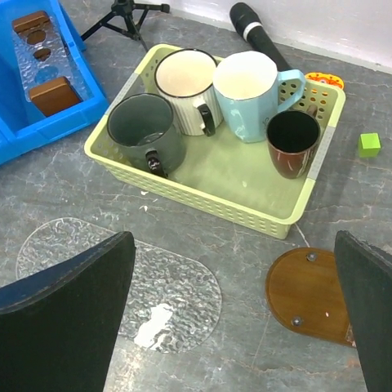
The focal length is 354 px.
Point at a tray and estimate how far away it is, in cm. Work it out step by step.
Location: (308, 292)
Opposite edges: (294, 249), (314, 337)
Size in the image = √((314 − 294)² + (337 − 249)²) = 90 px
Real size ≈ 10.1 cm
Depth = focal length × real size ÷ size in the image = 354 × 10.1 ÷ 90 = 39.7 cm
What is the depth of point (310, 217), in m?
0.478
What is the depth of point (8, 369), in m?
0.067
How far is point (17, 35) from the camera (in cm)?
58.7
